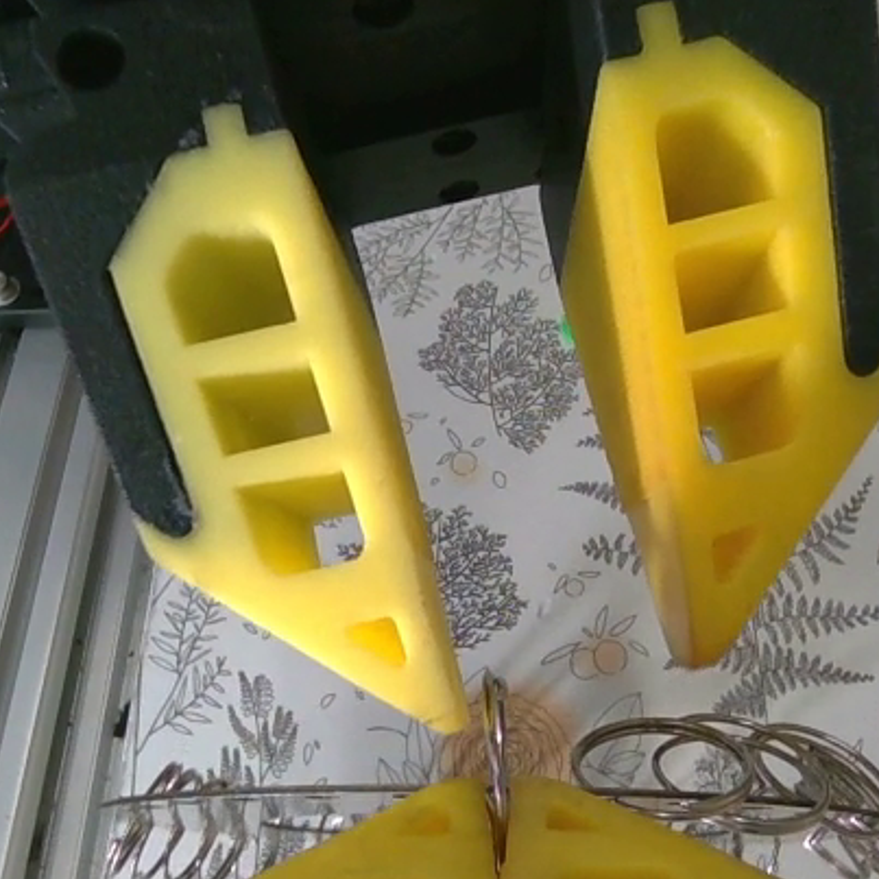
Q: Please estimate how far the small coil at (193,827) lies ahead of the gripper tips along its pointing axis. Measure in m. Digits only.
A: 0.11
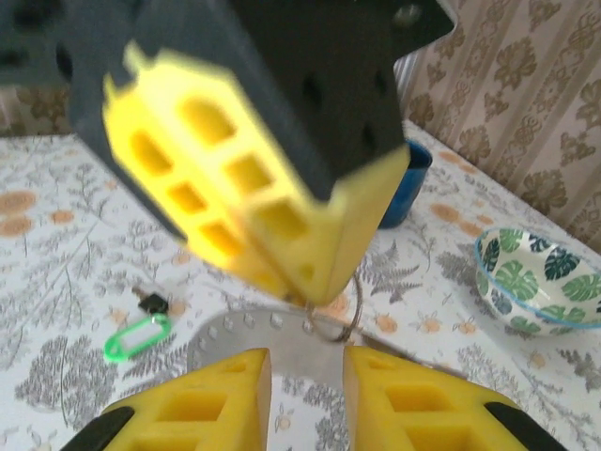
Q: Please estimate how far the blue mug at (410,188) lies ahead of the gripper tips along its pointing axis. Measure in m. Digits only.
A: 0.31
